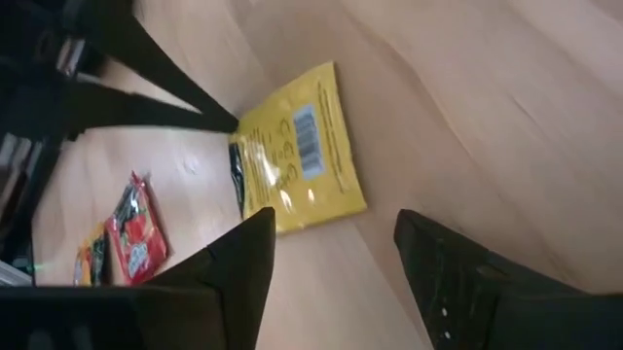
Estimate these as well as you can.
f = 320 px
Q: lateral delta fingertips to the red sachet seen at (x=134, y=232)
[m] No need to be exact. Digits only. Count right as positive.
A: -0.14
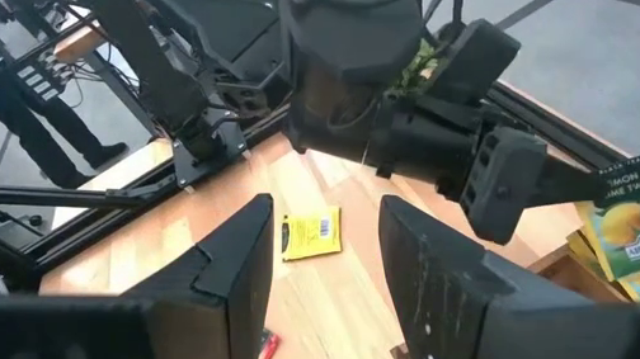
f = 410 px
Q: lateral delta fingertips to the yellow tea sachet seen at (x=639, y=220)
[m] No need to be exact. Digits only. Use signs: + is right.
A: 0.22
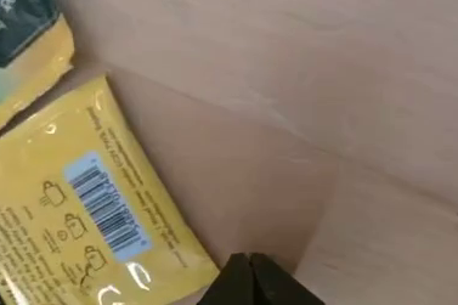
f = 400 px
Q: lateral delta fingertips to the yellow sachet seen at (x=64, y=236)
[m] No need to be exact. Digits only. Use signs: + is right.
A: -0.05
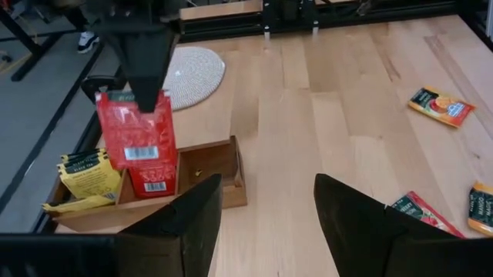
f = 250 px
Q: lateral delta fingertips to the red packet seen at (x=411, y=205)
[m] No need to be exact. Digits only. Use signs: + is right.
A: 0.19
